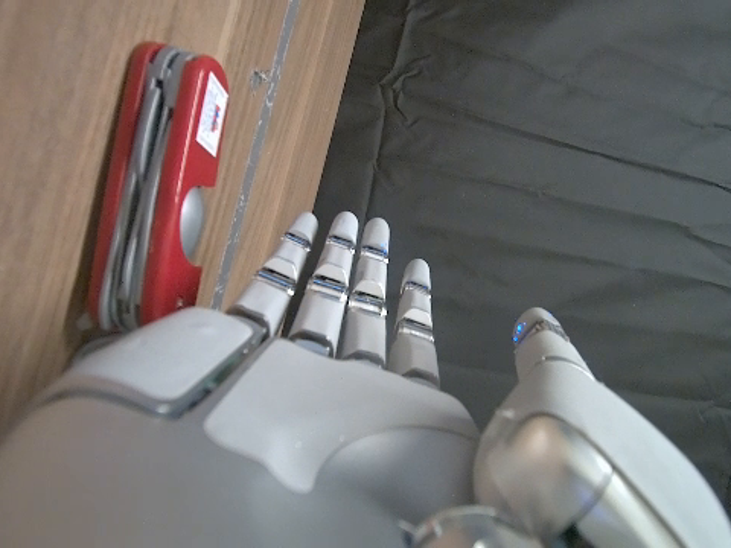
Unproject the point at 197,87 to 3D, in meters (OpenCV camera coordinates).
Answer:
(-0.069, -0.071, 0.148)

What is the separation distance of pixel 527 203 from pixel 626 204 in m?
0.181

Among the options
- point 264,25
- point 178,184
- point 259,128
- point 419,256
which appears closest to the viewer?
point 178,184

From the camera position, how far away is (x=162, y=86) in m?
0.149

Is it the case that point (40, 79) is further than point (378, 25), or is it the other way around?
point (378, 25)

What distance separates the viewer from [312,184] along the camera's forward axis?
0.508m

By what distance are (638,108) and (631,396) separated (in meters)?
0.469

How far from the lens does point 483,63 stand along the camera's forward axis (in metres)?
0.564

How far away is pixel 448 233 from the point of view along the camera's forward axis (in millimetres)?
557

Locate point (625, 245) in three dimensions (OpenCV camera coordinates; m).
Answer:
(0.457, -0.046, 0.560)

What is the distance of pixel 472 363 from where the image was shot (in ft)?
1.817

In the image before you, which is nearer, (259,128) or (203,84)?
(203,84)

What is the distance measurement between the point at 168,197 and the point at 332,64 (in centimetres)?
39.5

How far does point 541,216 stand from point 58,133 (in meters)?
0.596

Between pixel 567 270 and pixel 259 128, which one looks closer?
pixel 259 128

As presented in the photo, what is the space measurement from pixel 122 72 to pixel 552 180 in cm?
59.3

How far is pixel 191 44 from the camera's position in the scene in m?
0.181

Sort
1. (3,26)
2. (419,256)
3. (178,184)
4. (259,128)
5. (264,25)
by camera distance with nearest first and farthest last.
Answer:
(3,26) < (178,184) < (264,25) < (259,128) < (419,256)

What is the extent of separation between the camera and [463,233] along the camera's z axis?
557 mm

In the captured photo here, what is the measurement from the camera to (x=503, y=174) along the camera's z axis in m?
0.560

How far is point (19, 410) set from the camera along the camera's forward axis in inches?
5.25

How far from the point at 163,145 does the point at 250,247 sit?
18.3 centimetres

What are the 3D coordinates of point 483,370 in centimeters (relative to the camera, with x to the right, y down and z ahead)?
(20.1, 15.2, 55.4)
